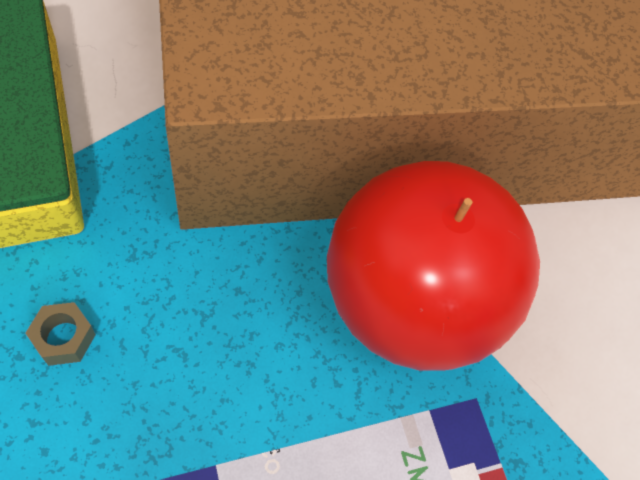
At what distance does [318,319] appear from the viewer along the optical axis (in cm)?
26.7

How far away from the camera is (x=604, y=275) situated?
0.291m

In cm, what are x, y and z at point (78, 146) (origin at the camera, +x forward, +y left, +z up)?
(29.1, 10.2, 4.0)

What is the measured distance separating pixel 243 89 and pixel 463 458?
0.496 feet

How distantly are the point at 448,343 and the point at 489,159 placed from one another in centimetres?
8.2

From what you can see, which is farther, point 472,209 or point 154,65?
point 154,65

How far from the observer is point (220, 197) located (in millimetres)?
259

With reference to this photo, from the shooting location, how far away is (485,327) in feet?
0.707

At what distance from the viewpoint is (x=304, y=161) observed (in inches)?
9.67

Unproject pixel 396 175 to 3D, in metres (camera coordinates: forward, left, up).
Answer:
(0.230, -0.026, 0.022)

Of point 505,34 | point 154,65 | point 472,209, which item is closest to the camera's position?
point 472,209

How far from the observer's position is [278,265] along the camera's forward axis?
0.275 m

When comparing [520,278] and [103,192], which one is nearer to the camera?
[520,278]

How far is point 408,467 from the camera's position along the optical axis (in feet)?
0.802

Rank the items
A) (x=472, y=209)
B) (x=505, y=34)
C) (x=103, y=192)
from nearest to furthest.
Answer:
1. (x=472, y=209)
2. (x=505, y=34)
3. (x=103, y=192)

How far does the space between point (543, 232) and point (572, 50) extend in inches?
3.19

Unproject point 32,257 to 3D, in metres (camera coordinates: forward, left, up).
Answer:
(0.265, 0.111, -0.007)

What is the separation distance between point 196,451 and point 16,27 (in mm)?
181

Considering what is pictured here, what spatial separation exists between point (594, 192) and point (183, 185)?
177mm

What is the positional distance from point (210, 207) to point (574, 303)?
153 millimetres

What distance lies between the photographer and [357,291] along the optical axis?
0.221 meters

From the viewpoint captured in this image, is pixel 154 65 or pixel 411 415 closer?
pixel 411 415

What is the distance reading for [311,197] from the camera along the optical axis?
269 millimetres
